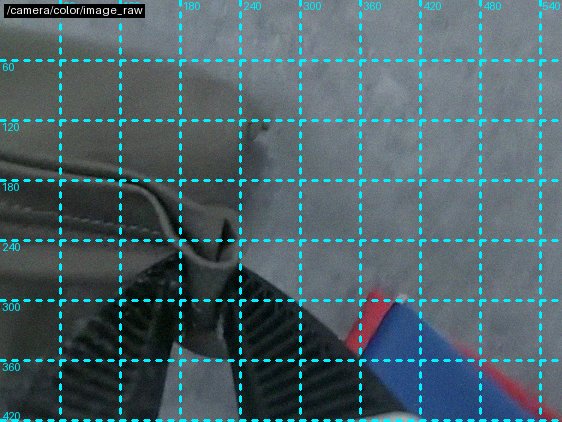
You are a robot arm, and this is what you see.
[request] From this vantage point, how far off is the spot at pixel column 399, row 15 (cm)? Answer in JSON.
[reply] {"answer_cm": 27.3}
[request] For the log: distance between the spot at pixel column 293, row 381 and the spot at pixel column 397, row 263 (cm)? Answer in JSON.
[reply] {"answer_cm": 19.4}
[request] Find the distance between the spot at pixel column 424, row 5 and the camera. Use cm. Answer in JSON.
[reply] {"answer_cm": 27.6}
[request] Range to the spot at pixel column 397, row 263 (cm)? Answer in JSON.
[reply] {"answer_cm": 27.8}
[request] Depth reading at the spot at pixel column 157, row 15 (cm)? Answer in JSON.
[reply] {"answer_cm": 24.0}
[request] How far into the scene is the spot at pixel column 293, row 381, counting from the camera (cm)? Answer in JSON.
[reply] {"answer_cm": 9.2}
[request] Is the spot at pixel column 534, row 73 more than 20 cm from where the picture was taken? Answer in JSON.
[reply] {"answer": true}
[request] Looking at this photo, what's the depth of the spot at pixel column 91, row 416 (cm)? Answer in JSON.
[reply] {"answer_cm": 8.1}
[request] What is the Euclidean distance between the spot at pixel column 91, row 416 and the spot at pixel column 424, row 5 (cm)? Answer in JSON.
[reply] {"answer_cm": 25.9}
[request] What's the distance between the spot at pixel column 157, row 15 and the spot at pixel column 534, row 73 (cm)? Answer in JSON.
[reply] {"answer_cm": 19.9}
